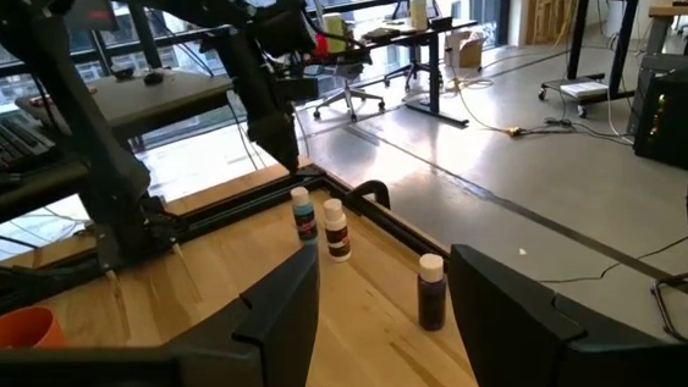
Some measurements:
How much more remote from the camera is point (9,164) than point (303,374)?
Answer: The front-to-back separation from point (303,374) back to point (9,164) is 32.9 in.
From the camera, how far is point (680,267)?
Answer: Point (680,267) is at a depth of 64.2 in.
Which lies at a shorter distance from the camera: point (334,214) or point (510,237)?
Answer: Out of point (334,214) and point (510,237), closest to the camera is point (334,214).
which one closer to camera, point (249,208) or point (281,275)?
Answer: Of point (249,208) and point (281,275), nearest the camera position is point (281,275).
